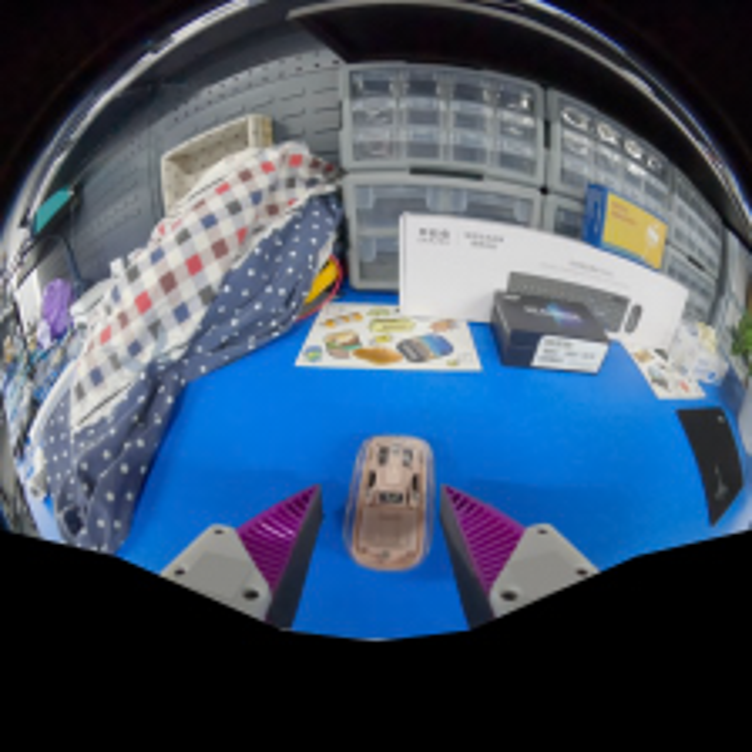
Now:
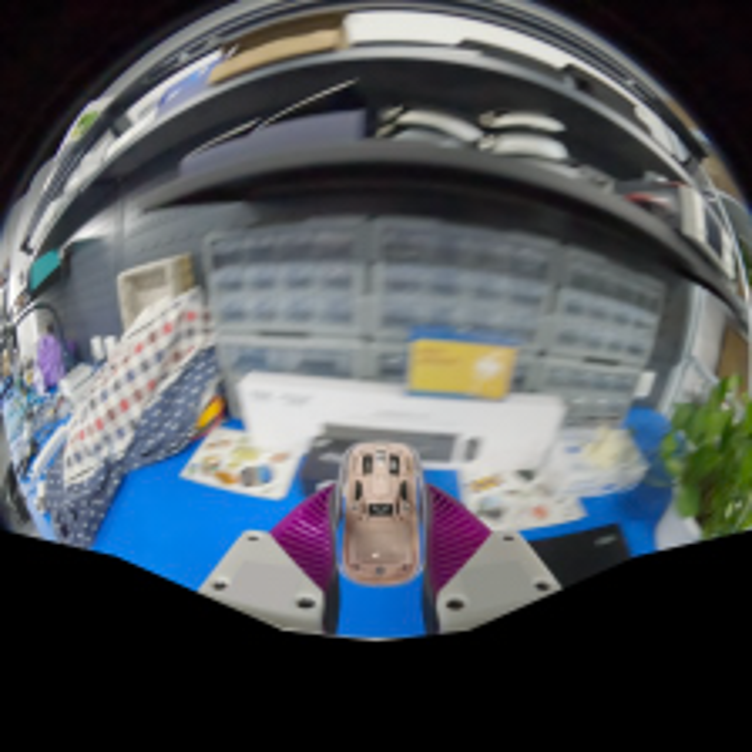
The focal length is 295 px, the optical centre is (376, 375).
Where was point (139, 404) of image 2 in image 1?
[219, 263]
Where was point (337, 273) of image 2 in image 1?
[516, 121]
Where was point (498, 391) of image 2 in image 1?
[657, 261]
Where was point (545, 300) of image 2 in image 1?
[666, 198]
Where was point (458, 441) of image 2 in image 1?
[628, 307]
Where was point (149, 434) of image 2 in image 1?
[232, 311]
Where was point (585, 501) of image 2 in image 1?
[702, 384]
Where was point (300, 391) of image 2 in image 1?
[489, 229]
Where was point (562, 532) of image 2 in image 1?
[700, 405]
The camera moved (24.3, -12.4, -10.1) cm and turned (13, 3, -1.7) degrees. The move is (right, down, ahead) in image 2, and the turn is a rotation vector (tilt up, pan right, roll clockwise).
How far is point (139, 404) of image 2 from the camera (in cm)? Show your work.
Same point in image 1: (219, 263)
Lens distortion: too large to triangulate
Depth ≈ 40.4 cm
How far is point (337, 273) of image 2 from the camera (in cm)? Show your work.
Same point in image 1: (516, 121)
Lens distortion: too large to triangulate
Depth ≈ 42.0 cm
